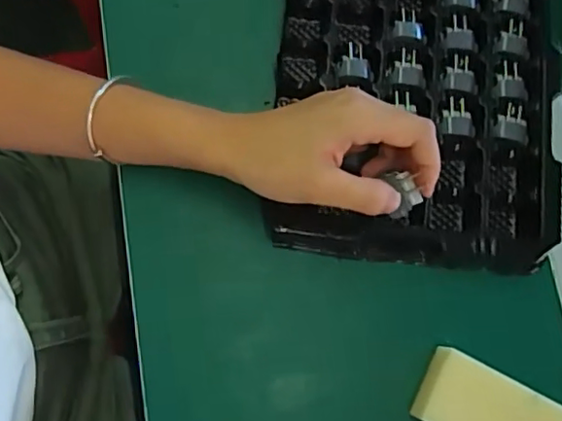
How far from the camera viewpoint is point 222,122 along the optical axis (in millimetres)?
373

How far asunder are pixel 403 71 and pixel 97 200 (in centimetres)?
30.0

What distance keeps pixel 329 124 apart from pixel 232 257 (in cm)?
12.6

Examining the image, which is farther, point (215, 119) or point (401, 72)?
point (401, 72)

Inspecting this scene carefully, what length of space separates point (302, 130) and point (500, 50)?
18.4 cm

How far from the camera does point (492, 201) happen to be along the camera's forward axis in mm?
438

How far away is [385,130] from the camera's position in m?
0.349

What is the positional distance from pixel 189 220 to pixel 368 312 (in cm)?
14.0

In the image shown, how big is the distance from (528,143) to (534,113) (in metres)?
0.023

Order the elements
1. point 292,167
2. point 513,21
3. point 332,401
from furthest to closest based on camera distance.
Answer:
point 513,21 > point 332,401 > point 292,167

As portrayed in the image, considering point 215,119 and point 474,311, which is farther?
point 474,311

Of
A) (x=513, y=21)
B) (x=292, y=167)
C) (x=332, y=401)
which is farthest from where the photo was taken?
(x=513, y=21)

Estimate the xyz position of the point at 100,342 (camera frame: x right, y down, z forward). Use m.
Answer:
(-0.170, 0.124, 0.541)

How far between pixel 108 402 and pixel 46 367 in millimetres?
115

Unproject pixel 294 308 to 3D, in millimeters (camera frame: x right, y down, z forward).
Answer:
(8, 68, 415)

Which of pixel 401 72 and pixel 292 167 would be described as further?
pixel 401 72

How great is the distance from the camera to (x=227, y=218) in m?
0.419

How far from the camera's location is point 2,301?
39.1cm

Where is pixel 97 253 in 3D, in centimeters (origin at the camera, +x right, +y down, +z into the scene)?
(-17.4, 4.0, 54.1)

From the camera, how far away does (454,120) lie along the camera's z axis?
42.8cm

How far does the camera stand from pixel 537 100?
17.15 inches

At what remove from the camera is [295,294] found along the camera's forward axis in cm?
41.7

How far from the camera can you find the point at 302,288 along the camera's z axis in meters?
0.418
